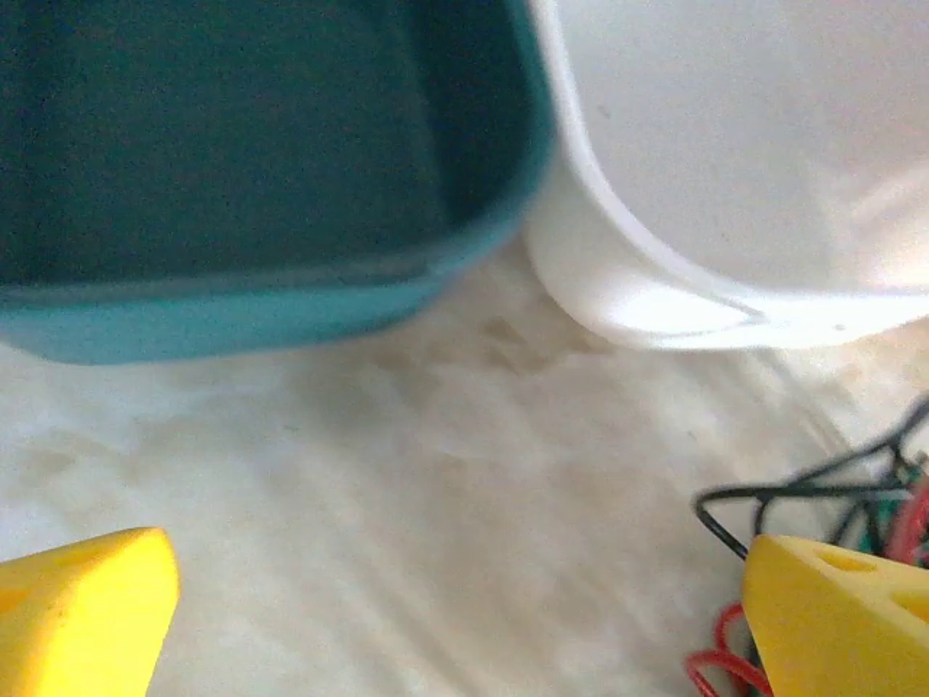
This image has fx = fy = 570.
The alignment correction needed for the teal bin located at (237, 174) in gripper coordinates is 7.2 cm to the left and 4.3 cm up.
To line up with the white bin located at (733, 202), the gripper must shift right.
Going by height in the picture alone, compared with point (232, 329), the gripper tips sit lower.
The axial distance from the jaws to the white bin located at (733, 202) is 15.6 cm.
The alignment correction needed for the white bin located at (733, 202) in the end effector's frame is 10.7 cm to the right and 2.8 cm up.
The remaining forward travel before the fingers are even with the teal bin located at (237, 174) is 12.2 cm.
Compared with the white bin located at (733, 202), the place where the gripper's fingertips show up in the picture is lower.
